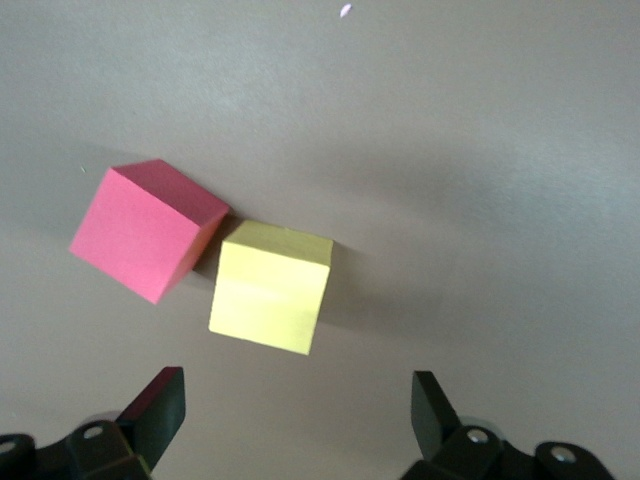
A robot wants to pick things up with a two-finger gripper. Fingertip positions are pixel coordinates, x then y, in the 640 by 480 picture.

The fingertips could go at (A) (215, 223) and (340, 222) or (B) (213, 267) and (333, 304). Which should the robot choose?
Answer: B

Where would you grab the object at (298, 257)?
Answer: [[212, 266], [336, 295]]

